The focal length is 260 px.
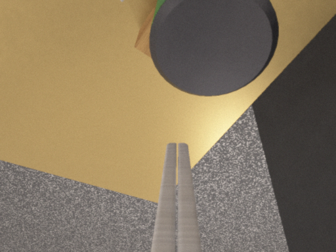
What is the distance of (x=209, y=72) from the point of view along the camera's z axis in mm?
140

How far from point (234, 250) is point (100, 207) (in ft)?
4.556

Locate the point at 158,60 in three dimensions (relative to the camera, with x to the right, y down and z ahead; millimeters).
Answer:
(-5, -35, 137)

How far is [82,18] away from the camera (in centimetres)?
24.8

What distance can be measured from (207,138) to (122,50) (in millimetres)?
168

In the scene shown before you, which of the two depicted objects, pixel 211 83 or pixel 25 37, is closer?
pixel 211 83

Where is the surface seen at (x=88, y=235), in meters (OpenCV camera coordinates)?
(-0.759, 1.041, 2.437)

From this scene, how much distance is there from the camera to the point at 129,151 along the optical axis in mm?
393

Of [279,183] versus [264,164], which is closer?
[279,183]

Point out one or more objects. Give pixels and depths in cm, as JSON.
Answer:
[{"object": "can", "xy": [212, 43], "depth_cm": 12.8}]

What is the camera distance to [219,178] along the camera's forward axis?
63.45 inches

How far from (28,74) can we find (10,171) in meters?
1.708

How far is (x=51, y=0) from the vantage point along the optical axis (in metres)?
0.237

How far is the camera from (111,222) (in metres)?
2.199

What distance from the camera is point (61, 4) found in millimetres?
239

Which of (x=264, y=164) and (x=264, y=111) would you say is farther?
(x=264, y=164)

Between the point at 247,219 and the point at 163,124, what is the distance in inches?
75.15

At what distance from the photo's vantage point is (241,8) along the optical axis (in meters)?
0.115
